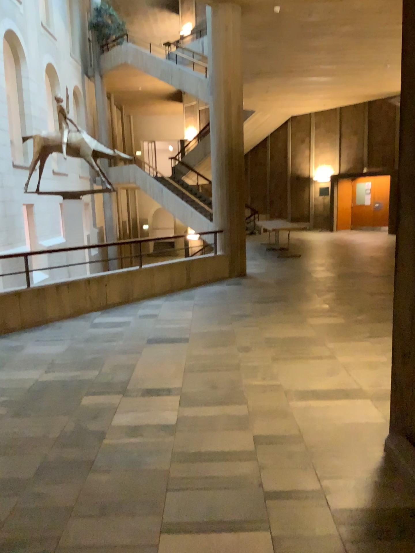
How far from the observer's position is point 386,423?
2.96 metres

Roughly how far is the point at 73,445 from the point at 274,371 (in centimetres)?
181

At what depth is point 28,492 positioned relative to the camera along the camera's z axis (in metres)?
2.42

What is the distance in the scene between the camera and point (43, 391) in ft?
12.2

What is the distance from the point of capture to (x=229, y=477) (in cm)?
249

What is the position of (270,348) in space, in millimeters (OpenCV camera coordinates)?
(618, 730, 4602)

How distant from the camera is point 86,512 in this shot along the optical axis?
2.26m

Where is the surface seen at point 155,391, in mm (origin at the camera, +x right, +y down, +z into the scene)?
(-418, 921, 3648)

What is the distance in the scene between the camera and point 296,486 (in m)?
2.41

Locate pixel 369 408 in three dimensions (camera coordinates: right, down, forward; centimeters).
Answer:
(114, 94, 324)

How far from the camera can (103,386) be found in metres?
3.76

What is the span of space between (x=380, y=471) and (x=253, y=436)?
772 mm

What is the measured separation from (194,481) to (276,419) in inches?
34.0

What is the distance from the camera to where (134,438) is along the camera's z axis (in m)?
2.94

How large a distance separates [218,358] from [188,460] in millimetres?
1713

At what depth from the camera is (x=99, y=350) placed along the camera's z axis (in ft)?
15.3
